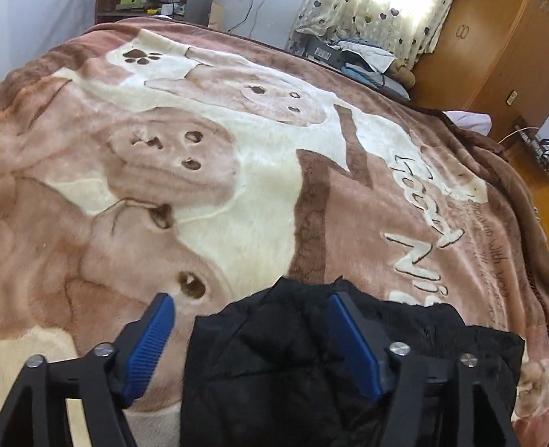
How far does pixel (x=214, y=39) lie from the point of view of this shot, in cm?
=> The camera is 79.2 centimeters from pixel (x=214, y=39).
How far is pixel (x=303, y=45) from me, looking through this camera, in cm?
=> Roughly 141.2 centimeters.
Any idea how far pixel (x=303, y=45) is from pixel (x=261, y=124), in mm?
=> Just about 1301 millimeters.
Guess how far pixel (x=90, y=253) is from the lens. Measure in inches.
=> Close to 10.5 inches.
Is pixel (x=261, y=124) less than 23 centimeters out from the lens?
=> No
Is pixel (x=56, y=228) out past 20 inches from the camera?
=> No
